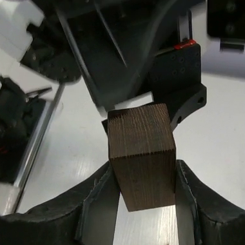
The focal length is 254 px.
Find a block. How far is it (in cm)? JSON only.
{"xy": [140, 153], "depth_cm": 11.0}
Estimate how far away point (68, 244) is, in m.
0.06
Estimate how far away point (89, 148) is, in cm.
53.5
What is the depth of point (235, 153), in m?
0.56
